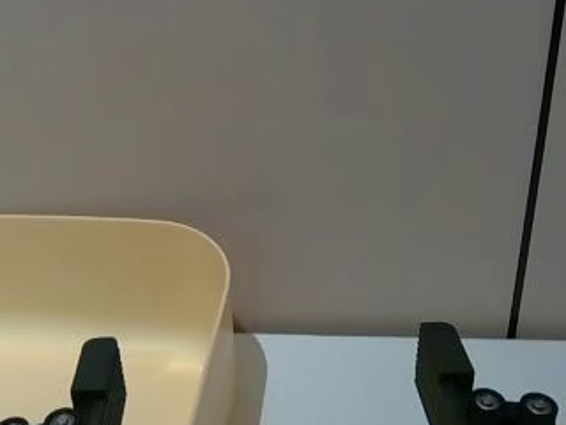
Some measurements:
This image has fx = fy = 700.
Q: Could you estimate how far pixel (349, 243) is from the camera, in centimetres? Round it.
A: 38 centimetres, roughly.
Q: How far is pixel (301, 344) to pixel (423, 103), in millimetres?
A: Looks like 159 millimetres.
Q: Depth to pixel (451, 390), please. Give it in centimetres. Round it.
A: About 16 centimetres.
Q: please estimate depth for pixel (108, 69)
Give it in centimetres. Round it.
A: 33 centimetres from the camera.
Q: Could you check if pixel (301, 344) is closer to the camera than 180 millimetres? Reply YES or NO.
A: NO
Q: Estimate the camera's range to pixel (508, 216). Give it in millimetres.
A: Roughly 359 millimetres from the viewpoint.
